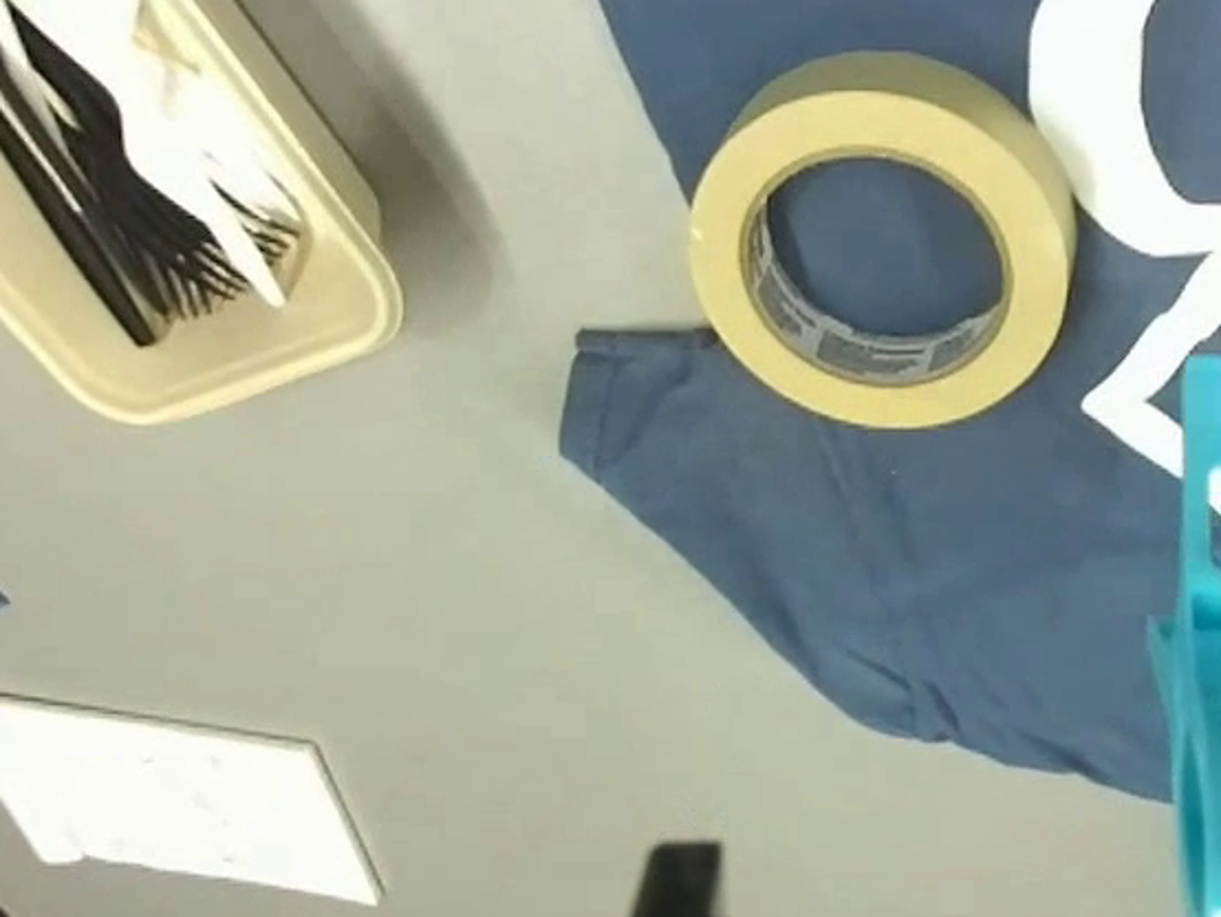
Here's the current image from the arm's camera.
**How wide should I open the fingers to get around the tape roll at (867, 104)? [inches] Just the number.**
4.5

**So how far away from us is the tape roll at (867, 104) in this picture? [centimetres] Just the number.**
43.8

